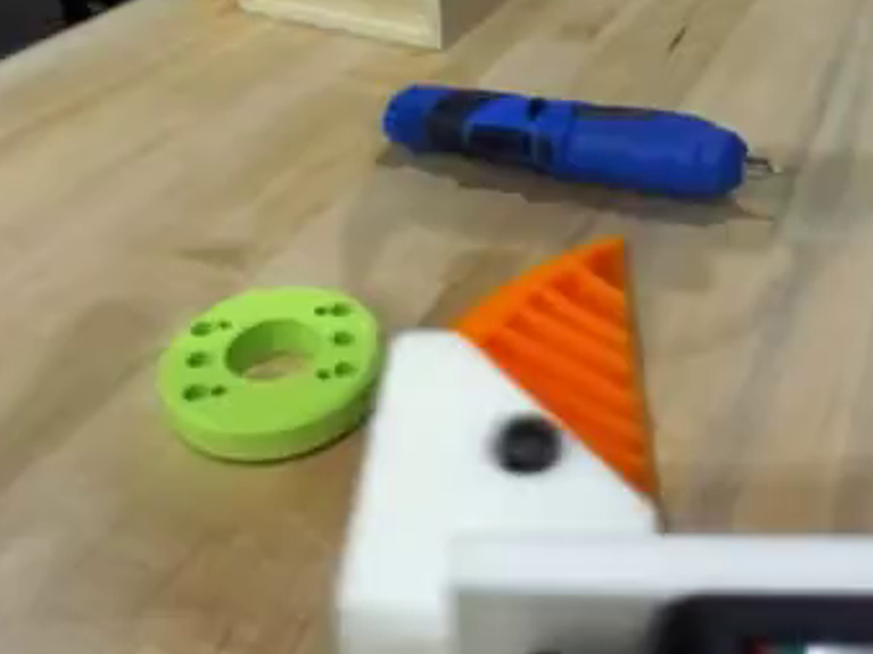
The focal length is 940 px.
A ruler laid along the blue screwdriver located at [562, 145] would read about twenty-one centimetres.
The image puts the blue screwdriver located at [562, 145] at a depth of fifty-one centimetres.
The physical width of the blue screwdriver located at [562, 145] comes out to five centimetres.
